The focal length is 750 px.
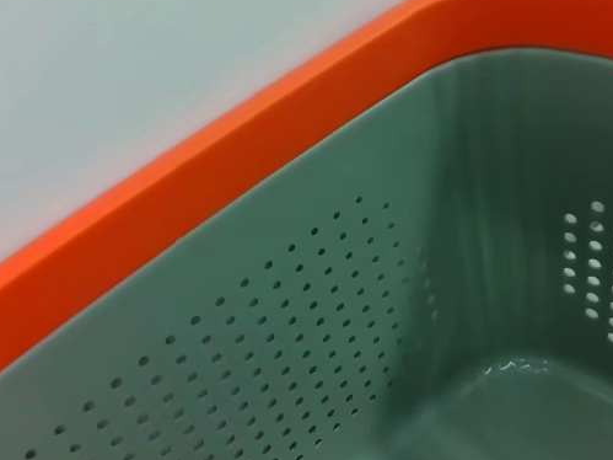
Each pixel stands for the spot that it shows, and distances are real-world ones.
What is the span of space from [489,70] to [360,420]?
162 mm

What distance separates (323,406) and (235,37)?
0.159 meters

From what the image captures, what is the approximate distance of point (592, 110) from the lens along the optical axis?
24.8 cm

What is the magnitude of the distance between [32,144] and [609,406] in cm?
26.7

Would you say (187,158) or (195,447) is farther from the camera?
(195,447)

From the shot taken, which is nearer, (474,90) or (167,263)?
(167,263)

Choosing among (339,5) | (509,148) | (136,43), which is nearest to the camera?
(136,43)

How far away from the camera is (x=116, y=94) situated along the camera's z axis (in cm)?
20.1

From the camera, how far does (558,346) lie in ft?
1.128

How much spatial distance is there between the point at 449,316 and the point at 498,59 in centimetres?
12.5

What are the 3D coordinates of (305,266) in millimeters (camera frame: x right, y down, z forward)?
(0, 13, 260)

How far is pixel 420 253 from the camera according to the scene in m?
0.299

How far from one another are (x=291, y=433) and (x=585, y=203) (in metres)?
0.145

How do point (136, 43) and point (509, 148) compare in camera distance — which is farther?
point (509, 148)

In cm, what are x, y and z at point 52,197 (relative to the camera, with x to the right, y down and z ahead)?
(-6.8, -0.9, 20.3)

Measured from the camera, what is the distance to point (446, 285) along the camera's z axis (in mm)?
320

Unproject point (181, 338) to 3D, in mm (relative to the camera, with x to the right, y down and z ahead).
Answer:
(-40, 34, 239)

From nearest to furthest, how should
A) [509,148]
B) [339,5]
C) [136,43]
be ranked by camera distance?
[136,43], [339,5], [509,148]

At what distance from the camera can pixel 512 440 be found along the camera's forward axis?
334 mm

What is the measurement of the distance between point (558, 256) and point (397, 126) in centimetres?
9.7

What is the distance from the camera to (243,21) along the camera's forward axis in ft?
0.707

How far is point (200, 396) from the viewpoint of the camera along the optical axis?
0.259 m

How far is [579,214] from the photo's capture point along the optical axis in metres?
0.282
